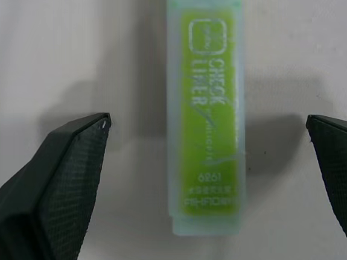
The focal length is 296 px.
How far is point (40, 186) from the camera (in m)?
0.060
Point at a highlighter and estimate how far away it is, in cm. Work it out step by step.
Pixel: (203, 107)
Endpoints: (167, 78), (243, 77)
Span in pixels = sqrt((243 - 167)^2 + (78 - 77)^2) = 76 px
True span ≈ 2.1 cm
Depth = focal length * true span / span in pixels = 296 * 2.1 / 76 = 8.2 cm
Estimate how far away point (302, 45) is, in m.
0.106
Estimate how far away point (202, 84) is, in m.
0.081
